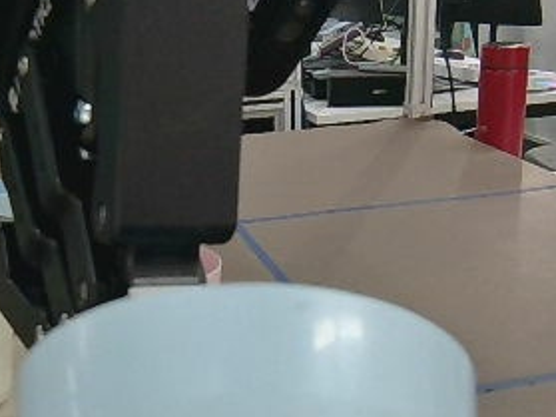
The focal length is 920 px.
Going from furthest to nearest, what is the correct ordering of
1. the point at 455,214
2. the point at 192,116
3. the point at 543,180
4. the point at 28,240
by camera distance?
the point at 543,180, the point at 455,214, the point at 28,240, the point at 192,116

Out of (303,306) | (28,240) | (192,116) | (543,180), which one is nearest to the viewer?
(303,306)

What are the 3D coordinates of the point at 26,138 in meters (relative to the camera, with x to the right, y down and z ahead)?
(-0.065, -0.018, 0.236)

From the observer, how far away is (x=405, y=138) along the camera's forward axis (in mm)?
1297

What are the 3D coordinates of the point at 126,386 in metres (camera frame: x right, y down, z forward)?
(-0.023, 0.027, 0.136)

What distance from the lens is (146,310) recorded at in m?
0.140

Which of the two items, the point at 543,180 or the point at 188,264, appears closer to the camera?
the point at 188,264

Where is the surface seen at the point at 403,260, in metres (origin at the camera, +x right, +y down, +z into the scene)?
(0.113, 0.047, 0.837)

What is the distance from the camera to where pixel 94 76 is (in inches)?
7.33

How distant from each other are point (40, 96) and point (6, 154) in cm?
4.0

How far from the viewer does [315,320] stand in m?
0.144

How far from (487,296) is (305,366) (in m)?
0.637

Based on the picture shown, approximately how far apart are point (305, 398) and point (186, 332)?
0.81 inches

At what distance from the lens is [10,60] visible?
0.813 feet

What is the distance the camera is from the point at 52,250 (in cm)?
22.3

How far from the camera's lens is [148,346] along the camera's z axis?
0.451 ft

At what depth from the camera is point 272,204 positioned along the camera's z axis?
3.308 ft

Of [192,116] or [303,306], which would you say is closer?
[303,306]

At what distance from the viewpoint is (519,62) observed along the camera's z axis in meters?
1.253

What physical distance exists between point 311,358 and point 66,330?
0.132 feet

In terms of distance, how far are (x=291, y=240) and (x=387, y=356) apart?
74.7 cm

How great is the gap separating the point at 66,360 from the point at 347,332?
0.045 meters

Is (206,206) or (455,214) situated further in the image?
(455,214)
